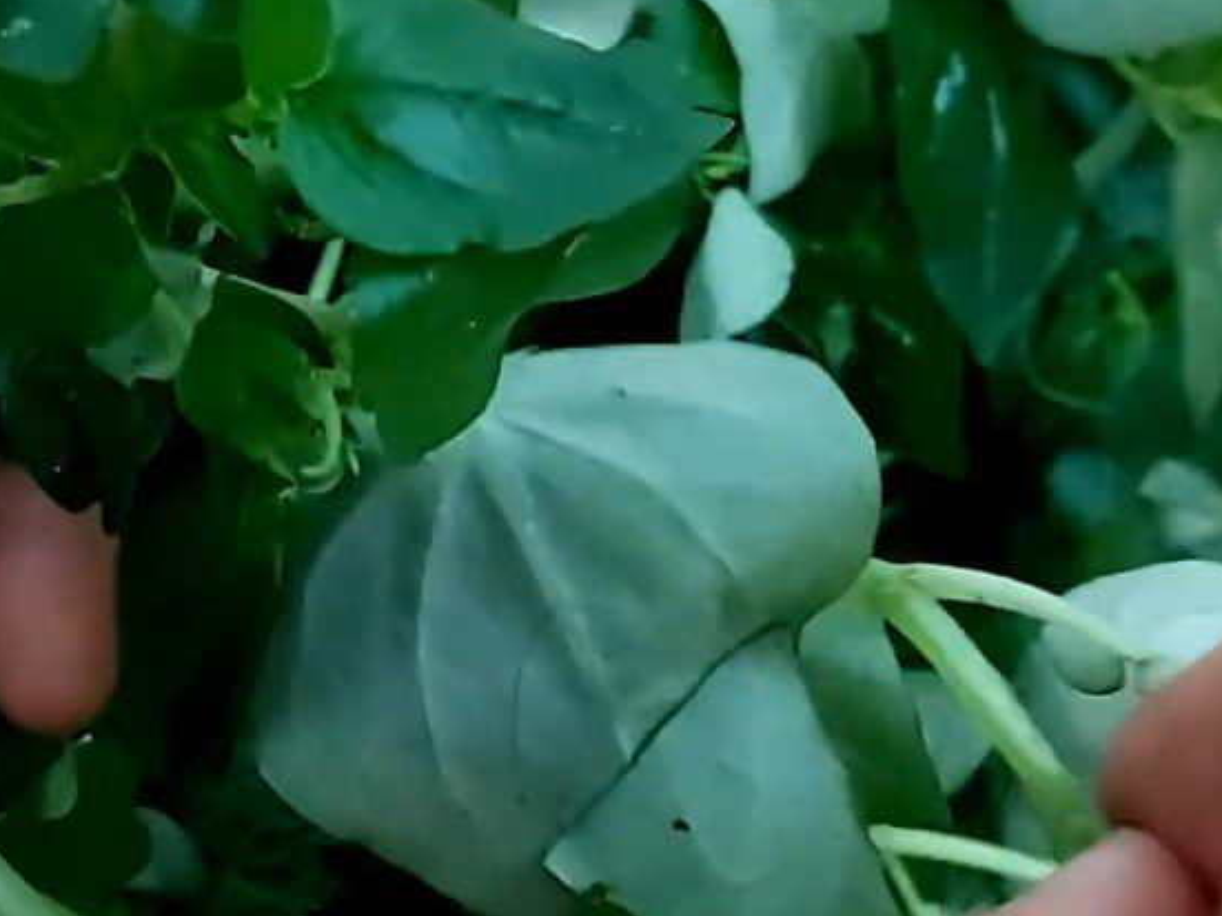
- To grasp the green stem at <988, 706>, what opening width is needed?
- around 4 millimetres
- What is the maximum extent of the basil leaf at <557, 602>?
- around 51 millimetres
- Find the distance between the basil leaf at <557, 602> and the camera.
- around 273 millimetres
